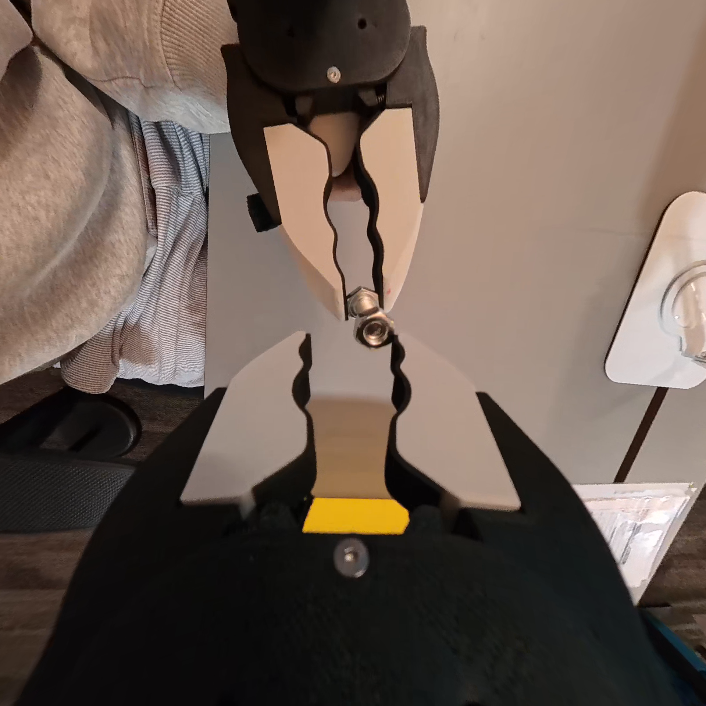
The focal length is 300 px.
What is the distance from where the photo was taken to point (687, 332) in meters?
0.37

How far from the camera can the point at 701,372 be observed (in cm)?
40.2

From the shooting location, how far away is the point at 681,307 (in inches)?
14.15

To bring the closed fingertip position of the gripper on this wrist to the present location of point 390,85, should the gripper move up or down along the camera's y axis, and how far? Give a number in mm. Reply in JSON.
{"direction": "up", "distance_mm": 114}

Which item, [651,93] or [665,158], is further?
[665,158]

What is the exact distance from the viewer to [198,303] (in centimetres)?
35.7

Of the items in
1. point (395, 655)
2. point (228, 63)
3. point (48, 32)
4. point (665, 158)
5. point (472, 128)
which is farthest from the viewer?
point (665, 158)

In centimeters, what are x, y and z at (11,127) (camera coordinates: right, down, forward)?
(-22.8, -15.1, 19.8)

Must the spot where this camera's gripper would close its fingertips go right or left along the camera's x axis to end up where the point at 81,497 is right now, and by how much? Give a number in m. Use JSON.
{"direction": "left", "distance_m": 0.268}

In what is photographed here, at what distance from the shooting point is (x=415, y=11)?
0.821 feet

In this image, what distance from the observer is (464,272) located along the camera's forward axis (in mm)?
323

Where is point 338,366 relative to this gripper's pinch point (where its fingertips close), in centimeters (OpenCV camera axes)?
(-1.6, 2.2, 18.8)

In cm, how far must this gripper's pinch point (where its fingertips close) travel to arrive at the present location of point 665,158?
42.4

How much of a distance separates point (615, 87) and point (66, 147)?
18.95 inches

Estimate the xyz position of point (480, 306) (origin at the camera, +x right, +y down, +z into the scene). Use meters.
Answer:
(0.145, -0.053, 0.337)

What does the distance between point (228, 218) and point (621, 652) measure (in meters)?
0.33

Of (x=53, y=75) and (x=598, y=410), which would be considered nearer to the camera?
(x=53, y=75)

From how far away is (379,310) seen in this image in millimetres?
131

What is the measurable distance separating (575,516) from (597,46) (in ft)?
1.40

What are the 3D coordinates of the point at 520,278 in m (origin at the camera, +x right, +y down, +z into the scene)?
(0.189, -0.084, 0.333)

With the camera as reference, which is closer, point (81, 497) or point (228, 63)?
point (228, 63)

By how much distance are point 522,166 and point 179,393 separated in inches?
21.69

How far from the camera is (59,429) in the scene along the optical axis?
0.94 meters

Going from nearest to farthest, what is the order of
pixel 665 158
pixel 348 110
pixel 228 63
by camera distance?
pixel 228 63 → pixel 348 110 → pixel 665 158

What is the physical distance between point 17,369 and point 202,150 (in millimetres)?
273

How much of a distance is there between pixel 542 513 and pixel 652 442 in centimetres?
55.4

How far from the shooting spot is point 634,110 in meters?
0.30
